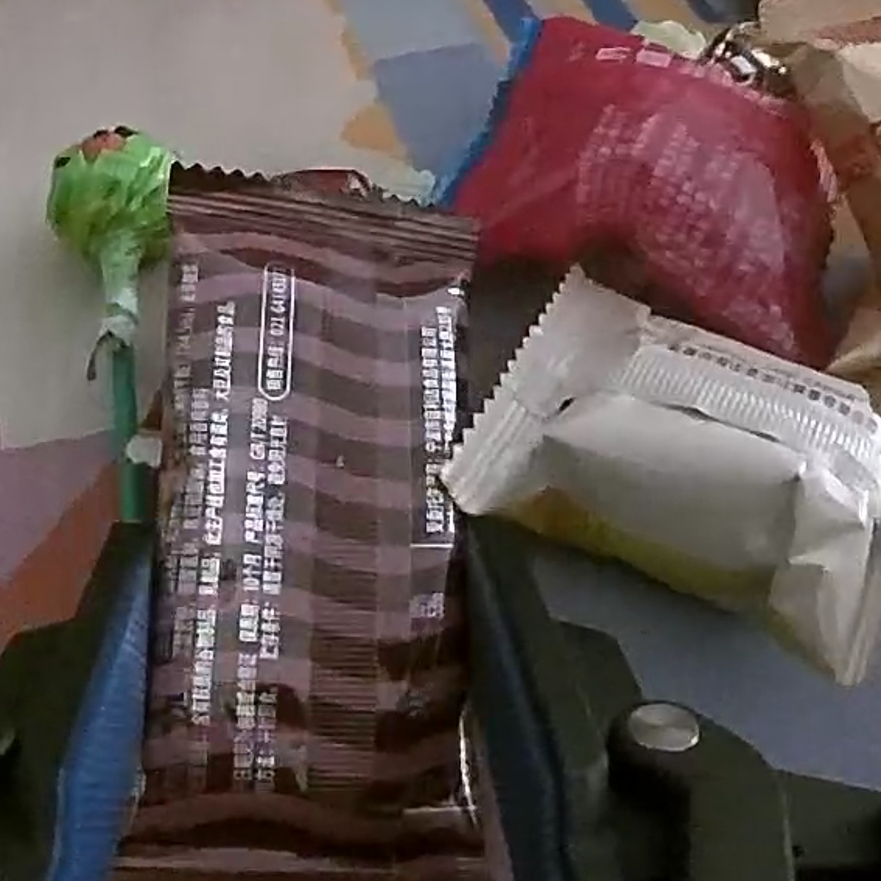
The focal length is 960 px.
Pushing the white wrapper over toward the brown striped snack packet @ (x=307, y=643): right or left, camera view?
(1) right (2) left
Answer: 2
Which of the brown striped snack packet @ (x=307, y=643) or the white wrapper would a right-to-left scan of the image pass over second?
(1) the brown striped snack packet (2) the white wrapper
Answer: 1
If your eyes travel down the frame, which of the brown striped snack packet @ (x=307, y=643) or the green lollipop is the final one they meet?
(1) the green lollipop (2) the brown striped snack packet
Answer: 2
